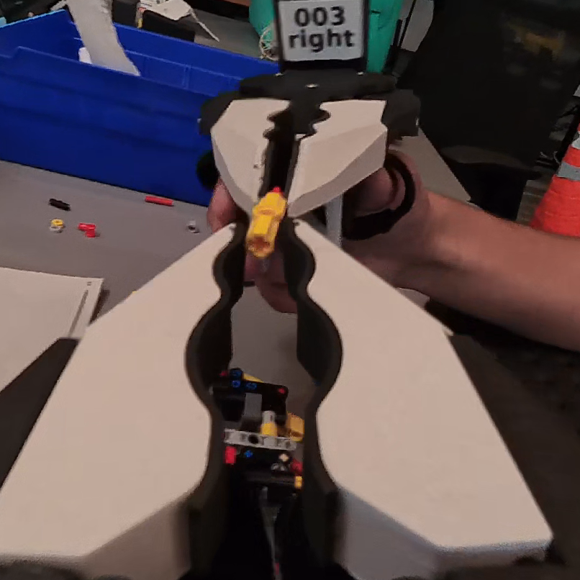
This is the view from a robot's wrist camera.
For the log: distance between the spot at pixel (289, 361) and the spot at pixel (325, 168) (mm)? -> The distance is about 205 millimetres.
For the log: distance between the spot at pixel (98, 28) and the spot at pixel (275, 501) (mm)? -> The distance is about 368 millimetres.
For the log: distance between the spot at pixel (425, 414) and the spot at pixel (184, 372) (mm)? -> The distance is about 36 millimetres.
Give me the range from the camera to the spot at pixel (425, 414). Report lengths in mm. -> Roughly 82 millimetres.
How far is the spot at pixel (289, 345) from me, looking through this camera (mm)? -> Roughly 377 millimetres from the viewpoint.
